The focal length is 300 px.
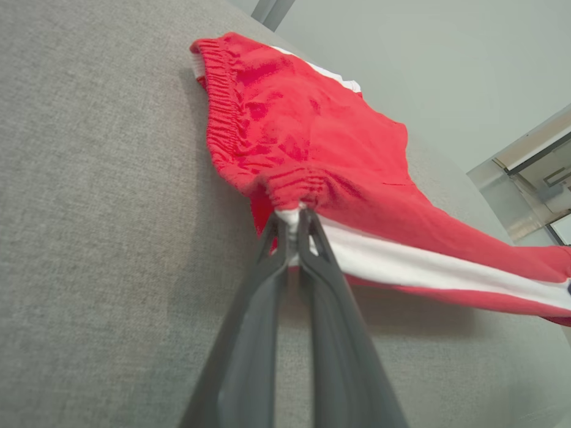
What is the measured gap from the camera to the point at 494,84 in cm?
87.8

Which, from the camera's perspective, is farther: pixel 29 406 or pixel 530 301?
pixel 530 301

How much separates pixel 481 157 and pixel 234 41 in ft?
3.96

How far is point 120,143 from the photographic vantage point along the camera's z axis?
0.495 feet

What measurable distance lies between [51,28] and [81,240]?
0.13m

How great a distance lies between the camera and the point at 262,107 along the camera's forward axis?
0.20 m

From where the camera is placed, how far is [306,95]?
23.1cm

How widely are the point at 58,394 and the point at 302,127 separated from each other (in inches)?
7.38

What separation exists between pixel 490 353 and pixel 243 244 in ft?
0.92

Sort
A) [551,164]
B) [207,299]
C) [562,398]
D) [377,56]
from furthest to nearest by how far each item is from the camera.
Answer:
[551,164] > [377,56] > [562,398] > [207,299]

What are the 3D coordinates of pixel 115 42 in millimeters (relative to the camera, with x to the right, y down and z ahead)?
(-109, -110, 181)

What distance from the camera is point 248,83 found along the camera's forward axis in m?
0.21

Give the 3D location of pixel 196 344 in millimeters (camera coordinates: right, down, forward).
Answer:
(-40, 59, 136)

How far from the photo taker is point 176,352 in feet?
0.42

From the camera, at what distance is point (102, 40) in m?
0.18

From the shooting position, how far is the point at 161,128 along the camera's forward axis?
170 mm

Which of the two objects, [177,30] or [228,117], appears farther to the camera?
[177,30]

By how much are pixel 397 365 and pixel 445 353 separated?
68 mm

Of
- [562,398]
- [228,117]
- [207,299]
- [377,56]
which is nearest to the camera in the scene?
[207,299]

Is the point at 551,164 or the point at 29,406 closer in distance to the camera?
the point at 29,406

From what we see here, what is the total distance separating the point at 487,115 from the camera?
3.200ft

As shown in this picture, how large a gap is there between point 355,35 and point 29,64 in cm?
76.1

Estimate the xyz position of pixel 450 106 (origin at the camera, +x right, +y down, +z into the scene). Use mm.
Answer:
(527, -344, 931)
